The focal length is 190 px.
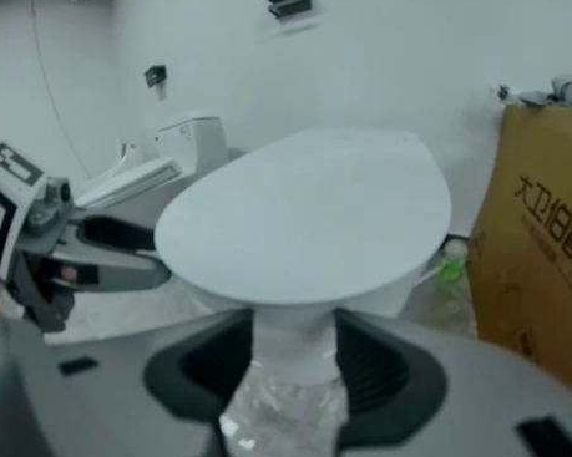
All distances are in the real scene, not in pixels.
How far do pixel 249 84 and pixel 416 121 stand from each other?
0.78m

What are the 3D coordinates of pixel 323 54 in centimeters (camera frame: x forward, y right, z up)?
(56.7, 14.7, 69.3)

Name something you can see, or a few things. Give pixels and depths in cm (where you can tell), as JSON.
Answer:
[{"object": "lid", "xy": [308, 213]}, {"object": "green bottle", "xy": [454, 272], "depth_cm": 56.1}]

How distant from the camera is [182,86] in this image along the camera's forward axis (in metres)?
0.98

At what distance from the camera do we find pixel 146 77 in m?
0.98

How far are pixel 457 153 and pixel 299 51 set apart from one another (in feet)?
2.47

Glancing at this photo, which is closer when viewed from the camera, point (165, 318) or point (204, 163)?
point (165, 318)

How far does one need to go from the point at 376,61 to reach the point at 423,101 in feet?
0.73

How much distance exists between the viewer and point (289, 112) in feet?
2.54

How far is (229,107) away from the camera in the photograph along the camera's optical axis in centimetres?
90.8

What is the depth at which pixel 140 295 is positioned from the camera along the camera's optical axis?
683mm

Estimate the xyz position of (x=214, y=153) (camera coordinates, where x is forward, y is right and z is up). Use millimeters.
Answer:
(823, -340, 355)

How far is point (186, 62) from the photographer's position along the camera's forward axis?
34.24 inches

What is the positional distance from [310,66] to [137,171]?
86.8cm

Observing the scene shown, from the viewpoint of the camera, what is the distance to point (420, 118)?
0.53 m

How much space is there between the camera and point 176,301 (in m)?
0.66

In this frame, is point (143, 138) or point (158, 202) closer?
point (158, 202)

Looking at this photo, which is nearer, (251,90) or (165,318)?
(165,318)
